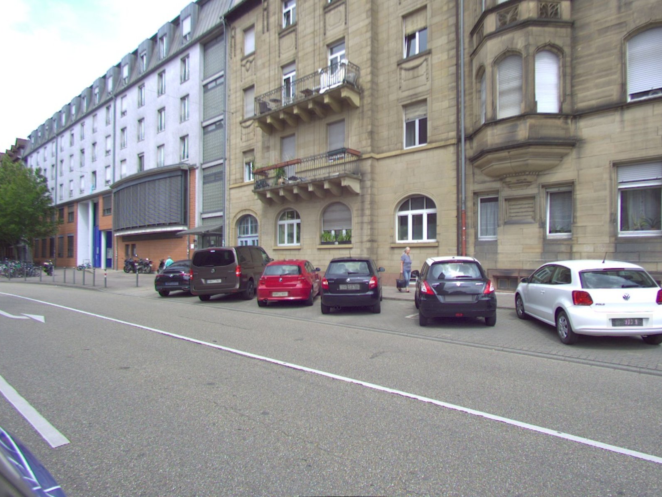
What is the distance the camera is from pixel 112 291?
20.3 meters

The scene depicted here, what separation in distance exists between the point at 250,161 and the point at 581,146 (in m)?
17.2

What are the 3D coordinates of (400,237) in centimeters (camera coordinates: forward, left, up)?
(1739, -297, 47)

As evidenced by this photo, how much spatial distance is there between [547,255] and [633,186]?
9.77ft

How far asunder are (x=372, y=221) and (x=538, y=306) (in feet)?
30.4

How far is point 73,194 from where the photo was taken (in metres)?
46.1

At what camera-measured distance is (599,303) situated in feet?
22.1

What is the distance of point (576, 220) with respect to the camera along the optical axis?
12247mm

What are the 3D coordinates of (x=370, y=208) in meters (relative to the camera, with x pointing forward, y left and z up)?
(17.23, -1.66, 1.60)

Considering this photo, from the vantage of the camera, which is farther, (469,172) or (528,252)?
(469,172)

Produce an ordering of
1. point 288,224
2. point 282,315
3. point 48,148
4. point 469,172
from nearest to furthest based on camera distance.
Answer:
point 282,315 → point 469,172 → point 288,224 → point 48,148

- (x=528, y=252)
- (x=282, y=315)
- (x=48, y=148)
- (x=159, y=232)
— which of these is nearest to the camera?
(x=282, y=315)

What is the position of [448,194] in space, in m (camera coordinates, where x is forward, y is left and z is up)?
(15.18, -4.36, 1.93)

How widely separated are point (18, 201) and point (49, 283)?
20.6 meters

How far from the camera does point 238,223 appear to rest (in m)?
24.8

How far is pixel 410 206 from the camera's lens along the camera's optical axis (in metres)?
16.6

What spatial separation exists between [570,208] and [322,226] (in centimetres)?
1035

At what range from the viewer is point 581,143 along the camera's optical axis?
1218 centimetres

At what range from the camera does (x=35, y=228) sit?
42577 mm

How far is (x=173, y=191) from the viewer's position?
95.3 feet

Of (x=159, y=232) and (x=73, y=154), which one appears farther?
(x=73, y=154)

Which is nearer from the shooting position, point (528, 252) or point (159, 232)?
point (528, 252)

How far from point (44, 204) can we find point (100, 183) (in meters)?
9.20
